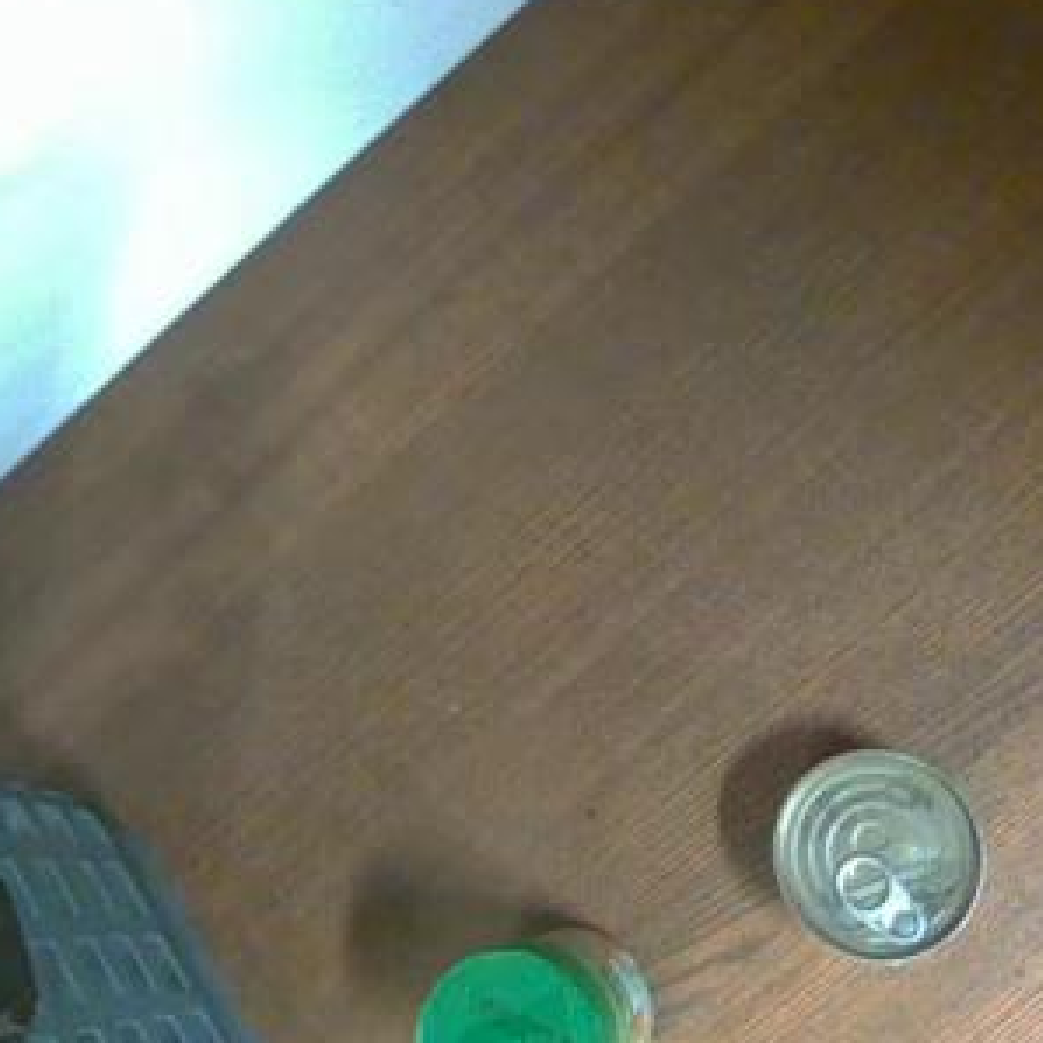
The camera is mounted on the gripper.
3D distance between the small round metal can at x=880, y=841 and the green-lidded jar at x=537, y=1027	13.9 cm
the small round metal can at x=880, y=841 z-depth	41.7 cm
width of the small round metal can at x=880, y=841	7.4 cm
